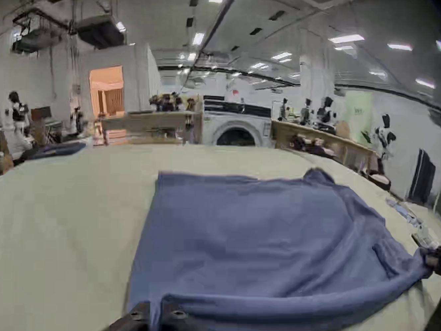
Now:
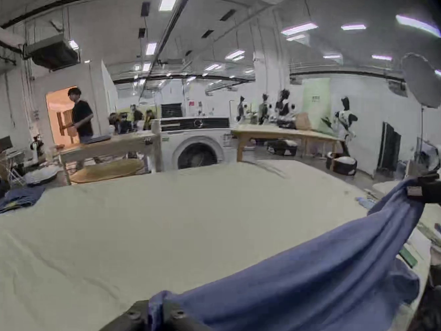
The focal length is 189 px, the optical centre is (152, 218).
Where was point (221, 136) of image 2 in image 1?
[262, 125]
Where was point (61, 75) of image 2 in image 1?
[106, 55]
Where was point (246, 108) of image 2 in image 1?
[288, 111]
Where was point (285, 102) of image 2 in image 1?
[327, 110]
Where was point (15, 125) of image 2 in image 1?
[56, 96]
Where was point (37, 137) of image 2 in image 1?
[78, 109]
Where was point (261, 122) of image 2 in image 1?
[302, 124]
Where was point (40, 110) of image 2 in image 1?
[82, 85]
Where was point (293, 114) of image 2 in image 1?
[334, 121]
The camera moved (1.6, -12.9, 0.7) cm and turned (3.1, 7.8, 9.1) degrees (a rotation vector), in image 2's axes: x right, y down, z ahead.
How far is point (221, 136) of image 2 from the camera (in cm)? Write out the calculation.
In image 1: (262, 125)
Lens distortion: too large to triangulate
Depth by eye ≈ 134.5 cm
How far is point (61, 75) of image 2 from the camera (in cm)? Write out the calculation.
In image 1: (106, 55)
Lens distortion: too large to triangulate
Depth by eye ≈ 431.7 cm
